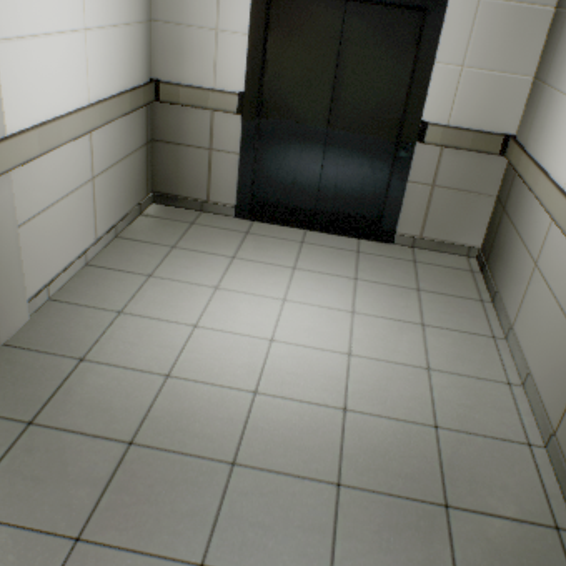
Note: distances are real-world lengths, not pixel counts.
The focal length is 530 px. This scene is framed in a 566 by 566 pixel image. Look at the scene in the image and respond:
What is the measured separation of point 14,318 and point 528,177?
3453 millimetres

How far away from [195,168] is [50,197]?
1.72 meters

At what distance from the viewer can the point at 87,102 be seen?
3.56 metres

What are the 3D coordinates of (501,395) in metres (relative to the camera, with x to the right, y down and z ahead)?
(1.32, 0.66, 3.20)

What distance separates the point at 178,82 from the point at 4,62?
6.52ft

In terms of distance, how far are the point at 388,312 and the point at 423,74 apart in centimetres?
192

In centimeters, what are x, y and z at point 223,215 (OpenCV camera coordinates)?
(-55, -65, 502)

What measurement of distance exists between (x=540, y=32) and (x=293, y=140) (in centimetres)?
212

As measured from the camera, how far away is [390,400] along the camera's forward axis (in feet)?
10.0

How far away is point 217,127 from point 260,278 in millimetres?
1506

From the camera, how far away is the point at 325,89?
14.5 ft

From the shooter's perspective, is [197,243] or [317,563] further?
[197,243]

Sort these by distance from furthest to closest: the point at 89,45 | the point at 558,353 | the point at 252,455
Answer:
the point at 89,45 > the point at 558,353 > the point at 252,455

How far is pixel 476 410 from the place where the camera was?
3.06m

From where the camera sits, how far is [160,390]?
2.94m

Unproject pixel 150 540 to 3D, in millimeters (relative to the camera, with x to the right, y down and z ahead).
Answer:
(-523, 1016, 2207)

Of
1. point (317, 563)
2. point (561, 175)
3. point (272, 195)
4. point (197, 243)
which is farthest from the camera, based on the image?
point (272, 195)

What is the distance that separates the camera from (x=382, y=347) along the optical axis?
11.4ft

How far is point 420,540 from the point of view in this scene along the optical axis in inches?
91.4

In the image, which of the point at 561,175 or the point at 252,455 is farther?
the point at 561,175

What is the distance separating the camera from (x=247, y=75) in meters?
4.35

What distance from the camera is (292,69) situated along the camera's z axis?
439 cm

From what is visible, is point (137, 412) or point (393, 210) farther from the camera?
point (393, 210)
